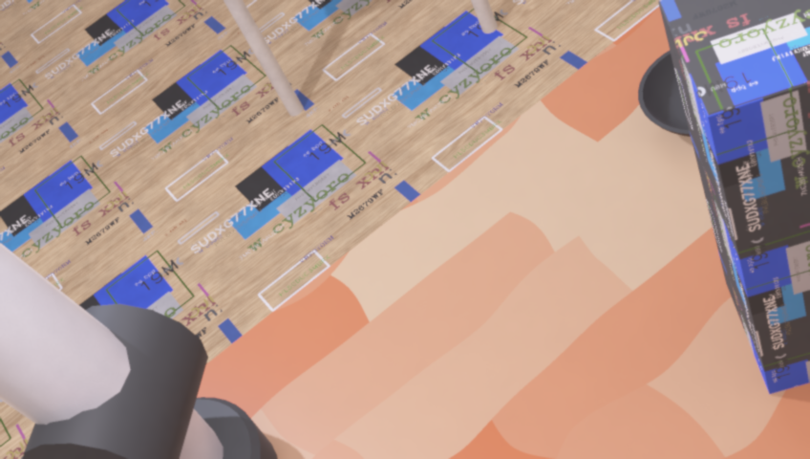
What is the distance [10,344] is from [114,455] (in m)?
0.074

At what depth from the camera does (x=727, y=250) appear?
23.12 inches

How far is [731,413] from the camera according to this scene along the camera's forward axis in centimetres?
62.1

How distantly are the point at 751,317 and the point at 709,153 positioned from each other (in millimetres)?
102

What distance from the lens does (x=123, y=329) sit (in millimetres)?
615

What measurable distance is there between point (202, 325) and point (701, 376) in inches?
54.49

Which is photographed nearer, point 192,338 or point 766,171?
point 766,171

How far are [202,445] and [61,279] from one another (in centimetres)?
155.6

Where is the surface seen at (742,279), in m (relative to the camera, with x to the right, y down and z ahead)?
(0.155, 0.023, 0.555)

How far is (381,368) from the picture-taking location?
716 millimetres

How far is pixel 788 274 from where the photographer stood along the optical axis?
55.0 cm

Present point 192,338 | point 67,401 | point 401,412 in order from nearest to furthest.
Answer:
point 67,401 < point 192,338 < point 401,412

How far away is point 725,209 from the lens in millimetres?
527

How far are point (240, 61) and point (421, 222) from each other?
1.638m

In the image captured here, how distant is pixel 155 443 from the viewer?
593 millimetres

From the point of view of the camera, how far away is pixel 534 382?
0.674 meters

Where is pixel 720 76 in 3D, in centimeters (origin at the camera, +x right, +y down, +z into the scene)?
(12.6, -6.1, 48.3)

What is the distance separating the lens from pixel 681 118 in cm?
75.6

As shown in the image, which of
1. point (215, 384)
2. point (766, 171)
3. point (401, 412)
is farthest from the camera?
point (215, 384)

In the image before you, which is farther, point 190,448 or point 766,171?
point 190,448

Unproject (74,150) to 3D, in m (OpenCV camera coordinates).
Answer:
(-0.643, -0.153, 2.352)

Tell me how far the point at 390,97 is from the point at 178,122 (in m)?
0.436

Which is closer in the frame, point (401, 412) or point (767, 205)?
point (767, 205)
